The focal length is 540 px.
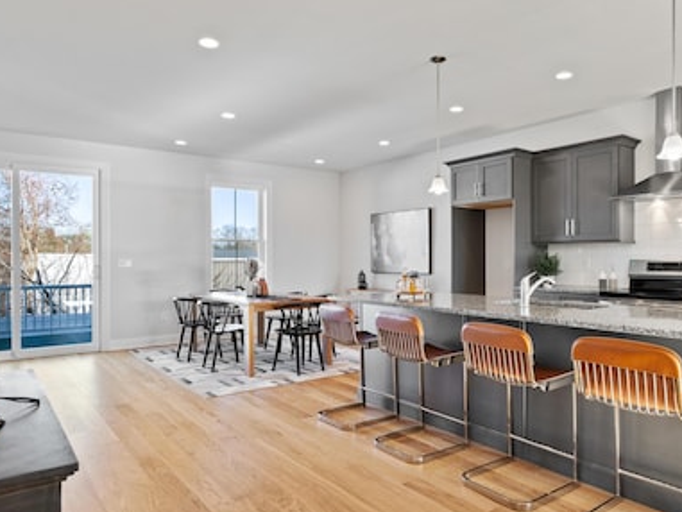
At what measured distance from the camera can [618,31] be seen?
3.47m

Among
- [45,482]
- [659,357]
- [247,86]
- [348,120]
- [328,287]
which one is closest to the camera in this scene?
[45,482]

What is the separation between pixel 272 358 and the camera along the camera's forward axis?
6.59 meters

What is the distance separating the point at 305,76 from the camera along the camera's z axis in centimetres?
462

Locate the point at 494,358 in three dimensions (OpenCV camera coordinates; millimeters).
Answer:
(838, 559, 2833)

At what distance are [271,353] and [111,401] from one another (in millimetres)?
2380

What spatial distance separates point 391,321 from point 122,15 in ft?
8.45

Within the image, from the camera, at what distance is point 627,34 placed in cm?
352

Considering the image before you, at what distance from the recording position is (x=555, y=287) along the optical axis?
5.40 meters

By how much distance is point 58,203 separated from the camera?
723cm

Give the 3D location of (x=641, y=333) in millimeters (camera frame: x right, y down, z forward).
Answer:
(1366, 355, 2297)

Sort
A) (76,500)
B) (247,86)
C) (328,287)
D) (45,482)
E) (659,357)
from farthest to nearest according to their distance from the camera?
(328,287) > (247,86) > (76,500) > (659,357) > (45,482)

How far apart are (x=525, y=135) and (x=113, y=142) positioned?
5.18 meters

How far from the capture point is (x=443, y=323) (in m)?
3.79

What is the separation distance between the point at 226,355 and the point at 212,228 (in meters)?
2.19

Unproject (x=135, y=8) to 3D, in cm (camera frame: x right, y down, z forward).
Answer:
(-124, -152, 351)

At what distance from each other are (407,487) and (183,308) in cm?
506

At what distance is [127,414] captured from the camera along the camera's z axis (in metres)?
4.47

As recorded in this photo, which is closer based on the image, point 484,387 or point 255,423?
point 484,387

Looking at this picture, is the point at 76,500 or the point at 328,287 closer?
the point at 76,500

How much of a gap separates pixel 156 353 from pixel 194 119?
117 inches

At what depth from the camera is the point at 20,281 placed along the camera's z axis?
6934 millimetres

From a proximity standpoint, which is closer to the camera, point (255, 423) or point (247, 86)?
point (255, 423)
